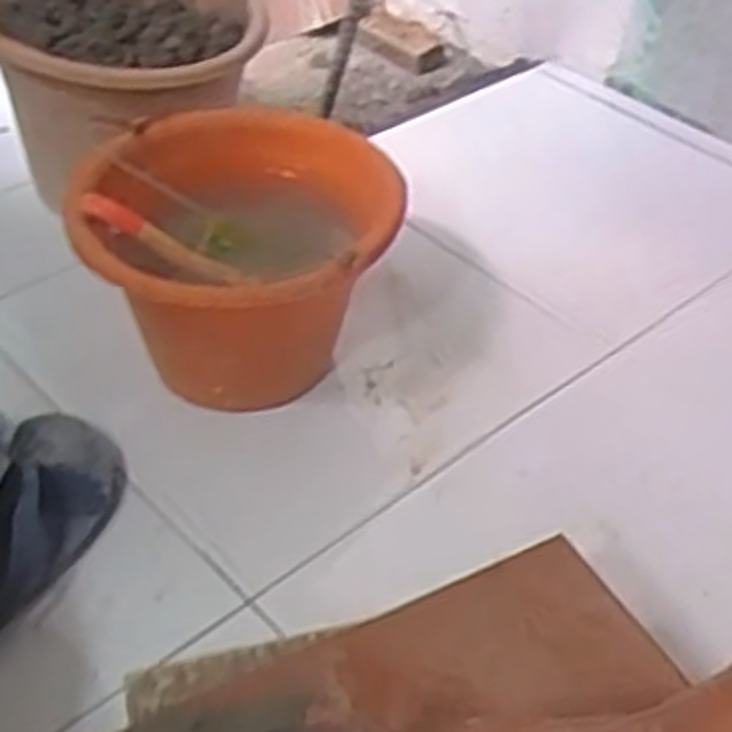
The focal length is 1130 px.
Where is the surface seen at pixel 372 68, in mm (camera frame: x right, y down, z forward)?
(9, -399, 1505)

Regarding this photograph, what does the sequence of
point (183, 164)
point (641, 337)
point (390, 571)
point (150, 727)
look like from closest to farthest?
point (150, 727)
point (390, 571)
point (183, 164)
point (641, 337)

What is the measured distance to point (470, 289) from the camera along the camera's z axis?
1.057 meters

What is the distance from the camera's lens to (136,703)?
561mm

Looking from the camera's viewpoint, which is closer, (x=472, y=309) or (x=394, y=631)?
(x=394, y=631)

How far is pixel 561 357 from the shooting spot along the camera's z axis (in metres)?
0.996

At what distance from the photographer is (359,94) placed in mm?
1456

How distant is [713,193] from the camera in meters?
1.200

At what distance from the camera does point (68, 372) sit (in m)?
1.018

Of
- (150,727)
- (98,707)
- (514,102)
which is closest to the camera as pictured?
(150,727)

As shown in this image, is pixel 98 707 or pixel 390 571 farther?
pixel 390 571

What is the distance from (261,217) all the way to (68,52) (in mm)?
242

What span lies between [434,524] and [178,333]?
0.237 metres

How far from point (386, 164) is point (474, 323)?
7.26 inches

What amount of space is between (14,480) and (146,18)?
469 mm

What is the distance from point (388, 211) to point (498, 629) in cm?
38.6

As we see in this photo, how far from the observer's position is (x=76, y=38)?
1.001 meters

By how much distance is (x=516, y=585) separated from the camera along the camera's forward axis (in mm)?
612

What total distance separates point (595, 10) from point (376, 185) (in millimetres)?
686

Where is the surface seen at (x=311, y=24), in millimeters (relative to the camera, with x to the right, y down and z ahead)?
(-79, -490, 1608)

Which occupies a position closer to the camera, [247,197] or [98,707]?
[98,707]

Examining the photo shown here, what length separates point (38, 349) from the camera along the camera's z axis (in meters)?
1.011

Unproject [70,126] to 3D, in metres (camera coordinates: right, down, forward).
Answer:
(-0.295, -0.239, 1.119)
